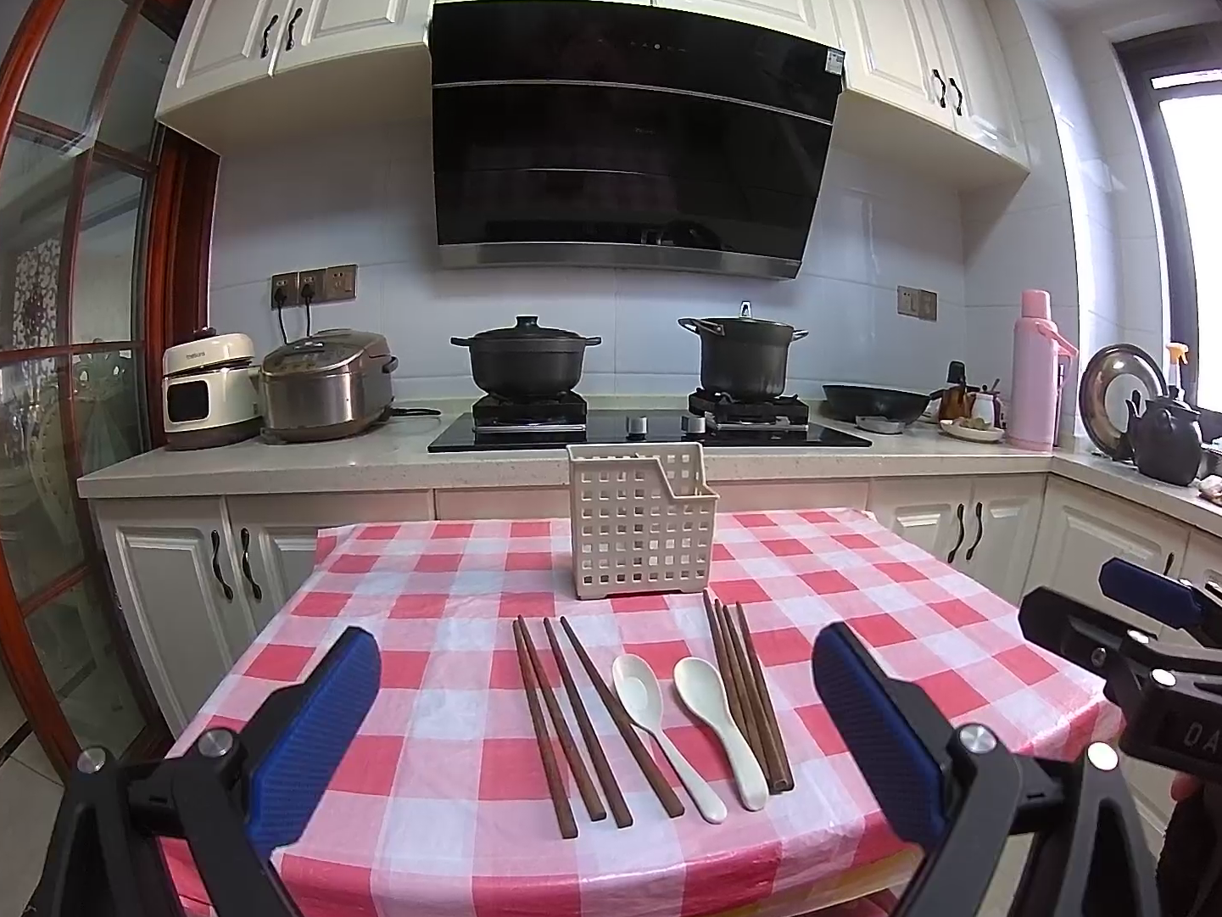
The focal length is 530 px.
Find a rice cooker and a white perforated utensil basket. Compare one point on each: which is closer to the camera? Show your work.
Rice cooker: at (210, 399), depth ≈ 86.3 cm
White perforated utensil basket: at (644, 506), depth ≈ 51.0 cm
Compare the depths: 51.0 < 86.3
Closer: white perforated utensil basket
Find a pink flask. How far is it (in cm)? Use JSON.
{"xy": [1035, 326], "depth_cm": 86.9}
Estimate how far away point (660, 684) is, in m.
0.388
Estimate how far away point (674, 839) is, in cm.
24.0
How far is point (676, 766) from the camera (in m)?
0.296
